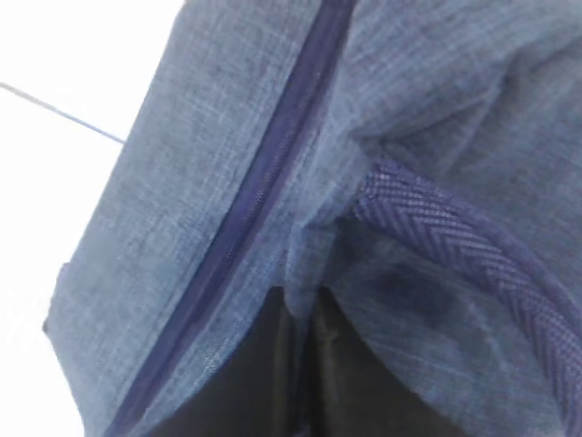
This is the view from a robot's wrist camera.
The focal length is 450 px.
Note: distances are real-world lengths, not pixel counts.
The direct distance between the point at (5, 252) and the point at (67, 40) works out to 5.9 inches.
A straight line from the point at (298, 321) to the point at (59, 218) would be 10.9 inches long.
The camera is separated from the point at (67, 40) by 11.9 inches.
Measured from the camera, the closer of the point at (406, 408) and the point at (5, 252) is the point at (406, 408).
